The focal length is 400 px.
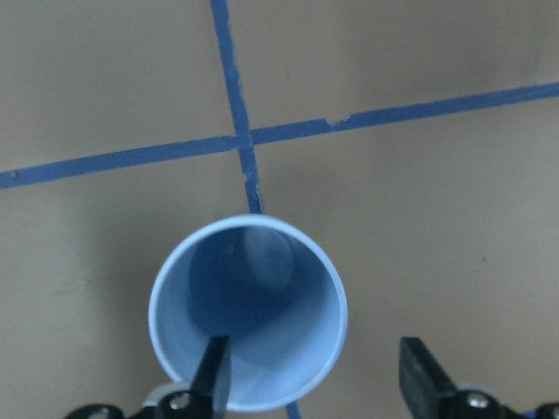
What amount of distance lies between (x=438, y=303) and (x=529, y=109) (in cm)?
15.5

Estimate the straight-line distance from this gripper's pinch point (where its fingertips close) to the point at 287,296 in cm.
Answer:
10.7

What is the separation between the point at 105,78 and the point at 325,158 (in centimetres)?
15.3

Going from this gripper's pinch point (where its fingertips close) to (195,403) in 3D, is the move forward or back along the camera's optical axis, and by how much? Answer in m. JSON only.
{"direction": "back", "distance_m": 0.053}

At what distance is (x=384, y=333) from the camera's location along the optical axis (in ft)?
0.99

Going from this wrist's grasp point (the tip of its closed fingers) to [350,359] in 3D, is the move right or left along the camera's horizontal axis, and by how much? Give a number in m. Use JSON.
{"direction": "right", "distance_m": 0.038}

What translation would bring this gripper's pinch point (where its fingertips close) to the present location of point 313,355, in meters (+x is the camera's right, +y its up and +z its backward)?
(0.002, -0.011, -0.031)

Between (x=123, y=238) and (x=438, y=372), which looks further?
(x=123, y=238)

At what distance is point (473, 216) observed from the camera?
0.970 ft

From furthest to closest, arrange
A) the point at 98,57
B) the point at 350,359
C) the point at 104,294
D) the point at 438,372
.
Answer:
the point at 350,359 → the point at 104,294 → the point at 98,57 → the point at 438,372

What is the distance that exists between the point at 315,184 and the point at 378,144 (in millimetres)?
52

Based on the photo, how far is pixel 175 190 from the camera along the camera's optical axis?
273mm

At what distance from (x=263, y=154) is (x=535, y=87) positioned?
20.1 cm

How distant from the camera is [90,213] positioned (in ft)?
0.88

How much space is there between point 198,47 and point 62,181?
0.12 m

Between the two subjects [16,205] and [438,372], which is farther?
[16,205]

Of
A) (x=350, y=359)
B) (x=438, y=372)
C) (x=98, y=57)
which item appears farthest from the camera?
(x=350, y=359)

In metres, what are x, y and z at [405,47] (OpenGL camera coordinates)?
(0.083, 0.110, -0.275)

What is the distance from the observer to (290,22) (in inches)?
10.46

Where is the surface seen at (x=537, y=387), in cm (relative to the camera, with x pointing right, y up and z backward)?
(20.2, -14.2, -32.0)

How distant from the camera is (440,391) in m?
0.12

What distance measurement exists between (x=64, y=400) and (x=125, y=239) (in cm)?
12.5

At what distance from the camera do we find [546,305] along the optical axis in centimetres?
31.1

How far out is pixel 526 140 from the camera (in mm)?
292

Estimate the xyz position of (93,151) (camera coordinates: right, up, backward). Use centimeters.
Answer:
(-12.5, 3.8, -26.4)

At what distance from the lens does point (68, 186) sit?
0.27 metres

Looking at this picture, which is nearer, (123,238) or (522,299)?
(123,238)
